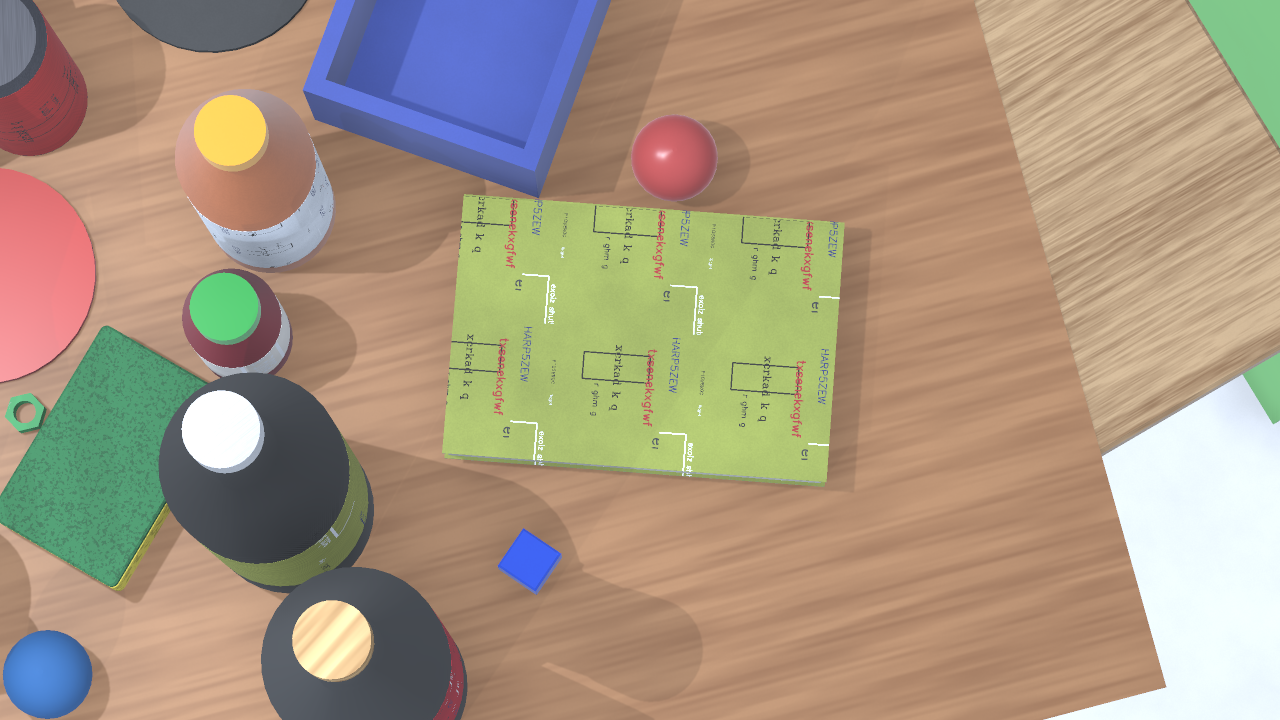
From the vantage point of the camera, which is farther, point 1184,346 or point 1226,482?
point 1226,482

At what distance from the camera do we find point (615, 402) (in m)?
1.79

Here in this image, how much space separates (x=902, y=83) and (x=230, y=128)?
0.35m

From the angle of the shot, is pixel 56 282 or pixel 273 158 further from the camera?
pixel 56 282

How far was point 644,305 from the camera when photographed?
179.8 cm

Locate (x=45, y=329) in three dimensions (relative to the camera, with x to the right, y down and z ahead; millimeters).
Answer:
(-273, -14, 1814)

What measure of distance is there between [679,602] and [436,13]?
296 mm

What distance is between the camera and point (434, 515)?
5.923 ft

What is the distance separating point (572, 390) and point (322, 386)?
117 millimetres

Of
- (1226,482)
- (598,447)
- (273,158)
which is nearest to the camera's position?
(273,158)

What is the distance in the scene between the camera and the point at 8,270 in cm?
181.8

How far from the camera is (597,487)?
1.81 m

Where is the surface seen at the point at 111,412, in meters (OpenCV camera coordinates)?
(-0.239, 0.024, 1.782)

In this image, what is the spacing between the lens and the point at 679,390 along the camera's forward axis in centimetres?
179.3

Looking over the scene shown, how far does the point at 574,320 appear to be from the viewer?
1.80 m

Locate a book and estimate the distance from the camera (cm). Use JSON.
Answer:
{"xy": [644, 340], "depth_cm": 179.6}

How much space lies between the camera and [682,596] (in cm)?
180.0

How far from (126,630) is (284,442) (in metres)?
0.26
